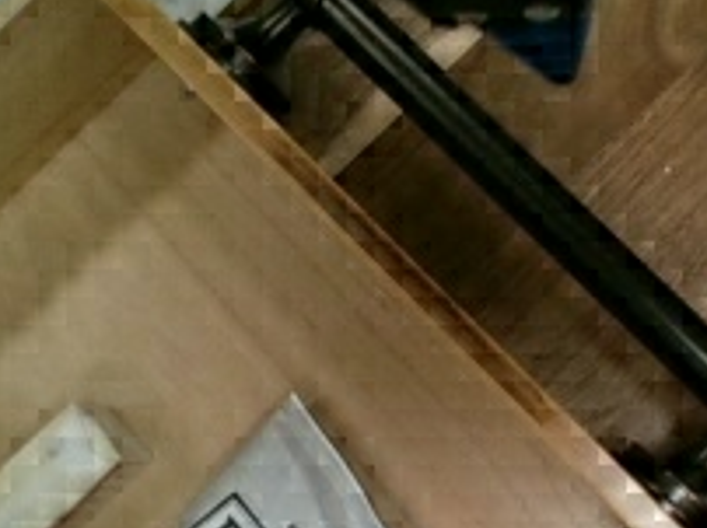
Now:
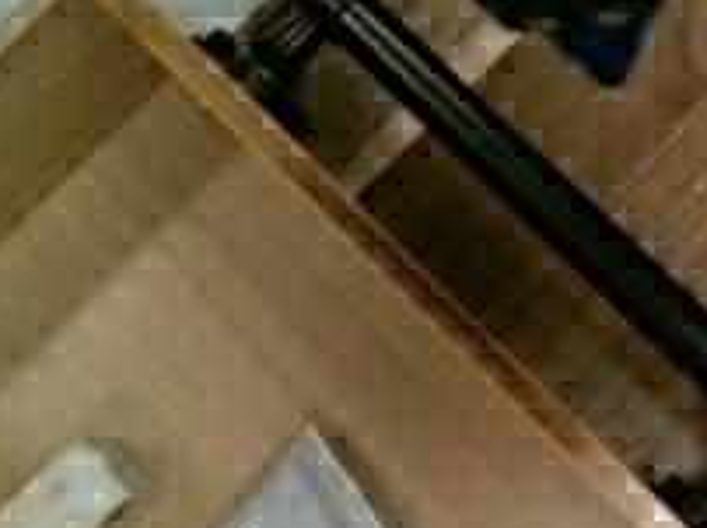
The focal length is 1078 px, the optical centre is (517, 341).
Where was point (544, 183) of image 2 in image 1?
[517, 165]
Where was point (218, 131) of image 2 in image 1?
[203, 109]
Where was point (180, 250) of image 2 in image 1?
[167, 223]
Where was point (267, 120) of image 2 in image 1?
[247, 99]
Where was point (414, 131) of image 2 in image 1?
[391, 113]
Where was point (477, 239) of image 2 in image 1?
[455, 216]
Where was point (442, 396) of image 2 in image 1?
[419, 367]
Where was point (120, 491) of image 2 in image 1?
[112, 453]
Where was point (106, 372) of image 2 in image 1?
[97, 340]
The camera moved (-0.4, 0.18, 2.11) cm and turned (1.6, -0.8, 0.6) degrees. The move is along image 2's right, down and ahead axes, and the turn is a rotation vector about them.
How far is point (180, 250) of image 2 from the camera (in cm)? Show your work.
In image 1: (167, 223)
Lens distortion: small
Without the rotation = (167, 223) rotated by (-1.6, 0.8, -0.6) degrees = (183, 257)
Shift in y = 257 − 250 = 7 px, too small to triangulate
Depth ≈ 43.4 cm
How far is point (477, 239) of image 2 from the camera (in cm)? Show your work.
In image 1: (455, 216)
Lens distortion: small
Without the rotation = (455, 216) rotated by (-1.6, 0.8, -0.6) degrees = (469, 247)
Shift in x = 469 − 477 = -8 px, too small to triangulate
Depth ≈ 44.1 cm
